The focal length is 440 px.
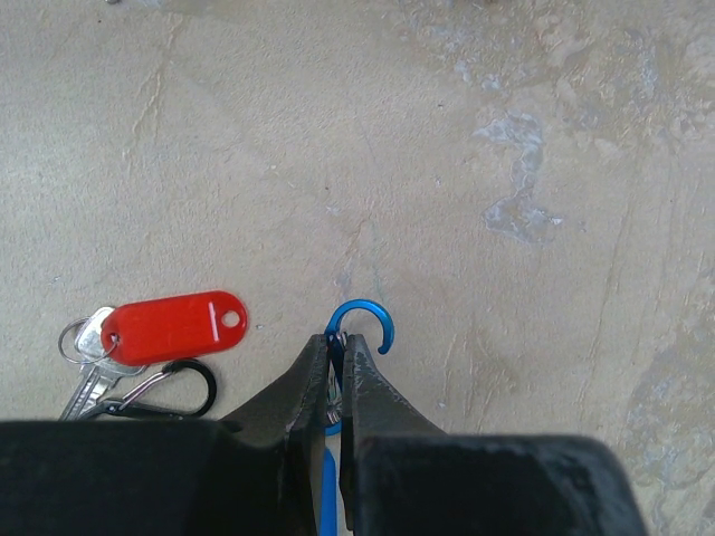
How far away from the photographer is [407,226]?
177 millimetres

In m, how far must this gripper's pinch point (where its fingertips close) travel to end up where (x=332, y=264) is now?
0.036

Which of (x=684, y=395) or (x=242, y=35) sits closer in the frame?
(x=242, y=35)

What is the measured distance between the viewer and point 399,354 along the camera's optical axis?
175 mm

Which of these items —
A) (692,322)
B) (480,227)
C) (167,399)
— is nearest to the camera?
(167,399)

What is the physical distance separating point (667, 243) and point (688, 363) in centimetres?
5.8

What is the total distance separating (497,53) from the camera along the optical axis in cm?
18.9

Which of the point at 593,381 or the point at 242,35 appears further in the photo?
the point at 593,381

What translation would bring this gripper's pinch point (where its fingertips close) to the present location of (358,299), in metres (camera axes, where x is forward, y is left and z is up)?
(0.022, -0.006, 0.014)

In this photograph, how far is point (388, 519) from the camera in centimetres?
2.9

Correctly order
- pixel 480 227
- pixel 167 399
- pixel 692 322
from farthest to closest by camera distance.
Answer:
1. pixel 692 322
2. pixel 480 227
3. pixel 167 399

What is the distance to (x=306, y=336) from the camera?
16.7 cm

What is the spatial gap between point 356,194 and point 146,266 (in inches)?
3.25

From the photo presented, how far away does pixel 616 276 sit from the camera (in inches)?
7.80

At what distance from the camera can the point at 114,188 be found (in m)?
0.154

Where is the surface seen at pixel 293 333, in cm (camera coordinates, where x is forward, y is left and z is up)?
(16.6, 2.7, -2.3)

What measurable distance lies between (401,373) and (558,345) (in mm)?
73

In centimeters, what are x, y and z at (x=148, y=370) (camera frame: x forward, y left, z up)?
(15.4, 7.7, -3.5)

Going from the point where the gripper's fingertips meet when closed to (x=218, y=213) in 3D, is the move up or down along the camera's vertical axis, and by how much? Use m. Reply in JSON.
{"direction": "up", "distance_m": 0.046}

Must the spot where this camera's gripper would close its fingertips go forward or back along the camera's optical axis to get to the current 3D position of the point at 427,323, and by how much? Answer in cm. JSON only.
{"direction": "forward", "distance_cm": 3.0}

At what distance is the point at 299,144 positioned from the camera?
0.555 feet

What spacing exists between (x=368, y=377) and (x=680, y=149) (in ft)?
0.672

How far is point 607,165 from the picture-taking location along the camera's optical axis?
199 millimetres

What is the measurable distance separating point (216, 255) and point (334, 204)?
0.049 m

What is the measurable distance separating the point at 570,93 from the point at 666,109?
0.053 metres

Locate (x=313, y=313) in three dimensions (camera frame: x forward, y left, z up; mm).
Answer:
(168, 19, -16)

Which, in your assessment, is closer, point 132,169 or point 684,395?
point 132,169
